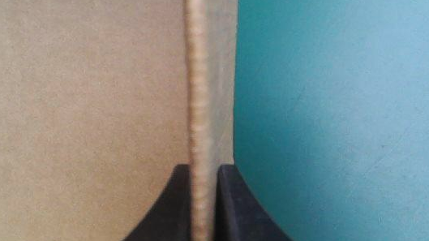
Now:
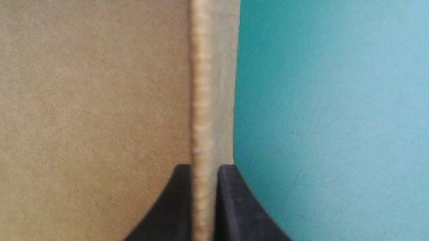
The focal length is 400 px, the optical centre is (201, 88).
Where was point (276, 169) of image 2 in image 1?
[282, 80]
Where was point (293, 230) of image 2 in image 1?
[299, 135]
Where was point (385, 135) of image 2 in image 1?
[391, 39]
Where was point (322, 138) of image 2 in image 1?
[327, 47]
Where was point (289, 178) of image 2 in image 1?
[295, 88]
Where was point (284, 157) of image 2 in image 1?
[289, 69]
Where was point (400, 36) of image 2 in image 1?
out of view
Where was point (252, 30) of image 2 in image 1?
out of view
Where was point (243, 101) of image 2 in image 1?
[248, 18]
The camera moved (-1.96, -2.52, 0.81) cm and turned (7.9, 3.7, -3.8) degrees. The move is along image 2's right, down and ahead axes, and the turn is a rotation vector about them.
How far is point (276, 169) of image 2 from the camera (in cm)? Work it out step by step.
Match in image 1: (282, 80)
Lens distortion: small
With the camera's turn undone = (282, 80) rotated by (-7.9, -3.7, 3.8) degrees = (254, 140)
Disparity in y = 140 - 169 = -29 px
Pixels from centre = 140 - 88 = 52 px
Depth = (focal length * move down - pixels from centre * move ahead) / disparity = (400 * (-2.52) - 52 * 0.81) / (-29) = (-1008 - 42.12) / (-29) = -1050.12 / (-29) = 36.2 cm
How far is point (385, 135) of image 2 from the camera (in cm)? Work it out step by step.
Match in image 1: (391, 39)
Lens distortion: small
With the camera's turn undone = (391, 39) rotated by (-7.9, -3.7, 3.8) degrees = (360, 106)
Disparity in y = 106 - 135 = -29 px
Pixels from centre = 106 - 88 = 18 px
Depth = (focal length * move down - pixels from centre * move ahead) / disparity = (400 * (-2.52) - 18 * 0.81) / (-29) = (-1008 - 14.58) / (-29) = -1022.58 / (-29) = 35.3 cm
